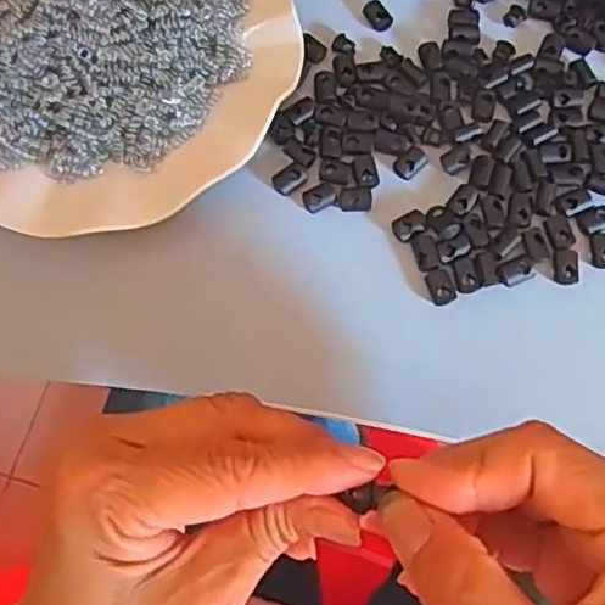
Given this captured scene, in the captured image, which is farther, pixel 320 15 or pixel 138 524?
pixel 320 15

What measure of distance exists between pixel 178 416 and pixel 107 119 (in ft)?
0.479

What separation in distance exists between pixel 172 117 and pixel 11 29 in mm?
82

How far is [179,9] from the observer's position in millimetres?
301

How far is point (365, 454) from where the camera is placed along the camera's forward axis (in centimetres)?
22.3

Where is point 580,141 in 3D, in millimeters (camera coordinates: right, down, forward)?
(130, -75, 304)

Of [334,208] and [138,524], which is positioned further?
[334,208]

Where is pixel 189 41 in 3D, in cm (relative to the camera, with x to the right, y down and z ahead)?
(-5.2, -12.1, 30.1)

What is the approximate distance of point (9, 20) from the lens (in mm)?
297

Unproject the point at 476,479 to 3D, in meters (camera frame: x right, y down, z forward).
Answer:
(0.051, 0.048, 0.209)

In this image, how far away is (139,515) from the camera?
0.671ft

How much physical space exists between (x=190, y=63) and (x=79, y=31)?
51 mm

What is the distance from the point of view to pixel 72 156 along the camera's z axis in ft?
0.989

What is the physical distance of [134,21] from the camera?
11.74 inches

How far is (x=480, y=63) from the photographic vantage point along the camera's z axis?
0.312 metres

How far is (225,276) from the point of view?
0.304 meters

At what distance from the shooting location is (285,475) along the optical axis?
213 mm

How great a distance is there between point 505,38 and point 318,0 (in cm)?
9.7

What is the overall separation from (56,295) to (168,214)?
0.201 ft

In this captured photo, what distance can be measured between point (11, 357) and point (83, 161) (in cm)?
9.1
